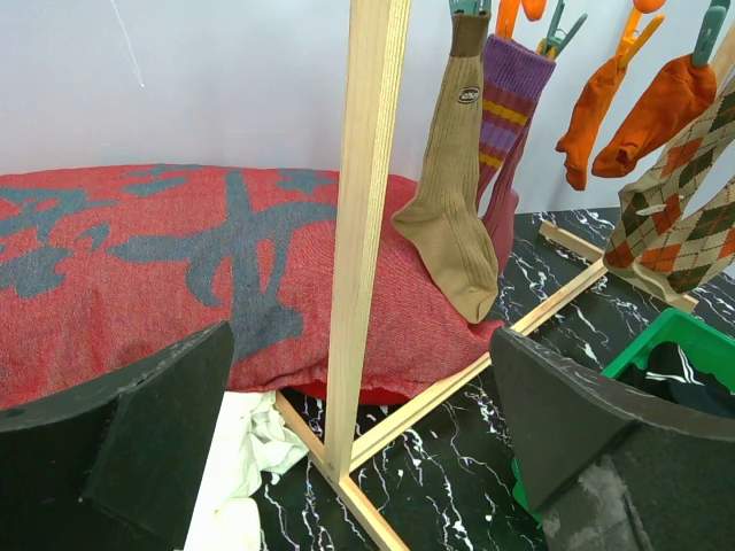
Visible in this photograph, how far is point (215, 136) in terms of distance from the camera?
0.61m

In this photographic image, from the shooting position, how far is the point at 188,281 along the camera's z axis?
412mm

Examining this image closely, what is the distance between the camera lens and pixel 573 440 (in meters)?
0.09

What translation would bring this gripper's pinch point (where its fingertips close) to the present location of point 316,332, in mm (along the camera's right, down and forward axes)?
(-49, 32, 286)

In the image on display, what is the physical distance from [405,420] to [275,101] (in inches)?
17.72

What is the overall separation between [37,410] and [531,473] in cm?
10.9

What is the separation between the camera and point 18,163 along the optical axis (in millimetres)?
562

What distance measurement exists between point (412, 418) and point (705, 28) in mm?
467

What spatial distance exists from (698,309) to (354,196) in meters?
0.71

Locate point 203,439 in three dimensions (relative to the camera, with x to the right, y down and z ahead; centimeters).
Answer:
(-4.6, 4.4, 12.3)

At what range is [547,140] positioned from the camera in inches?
31.39

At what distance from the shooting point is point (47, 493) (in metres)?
0.06

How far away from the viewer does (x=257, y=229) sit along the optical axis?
457 mm

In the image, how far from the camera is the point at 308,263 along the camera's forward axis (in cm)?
44.3

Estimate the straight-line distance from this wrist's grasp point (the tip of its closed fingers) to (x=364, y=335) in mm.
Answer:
142

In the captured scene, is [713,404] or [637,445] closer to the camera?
[637,445]

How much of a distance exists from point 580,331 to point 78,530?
0.66 m

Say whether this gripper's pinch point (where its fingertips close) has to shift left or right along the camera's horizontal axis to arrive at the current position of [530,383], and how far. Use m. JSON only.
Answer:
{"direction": "right", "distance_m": 0.044}

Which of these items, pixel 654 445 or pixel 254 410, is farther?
pixel 254 410

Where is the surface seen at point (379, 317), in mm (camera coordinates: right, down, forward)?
(10, 38, 448)

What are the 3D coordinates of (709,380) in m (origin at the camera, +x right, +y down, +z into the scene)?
(0.427, 0.127, 0.556)

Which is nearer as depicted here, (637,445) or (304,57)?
(637,445)

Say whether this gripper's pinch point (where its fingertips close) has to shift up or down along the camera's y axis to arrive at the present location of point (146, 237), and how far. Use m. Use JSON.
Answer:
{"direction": "up", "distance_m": 0.060}

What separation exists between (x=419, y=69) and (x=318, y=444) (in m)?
0.53

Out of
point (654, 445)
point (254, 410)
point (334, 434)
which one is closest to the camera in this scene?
point (654, 445)

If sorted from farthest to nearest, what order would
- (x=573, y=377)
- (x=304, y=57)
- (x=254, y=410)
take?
(x=304, y=57), (x=254, y=410), (x=573, y=377)

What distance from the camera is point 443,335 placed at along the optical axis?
0.46 m
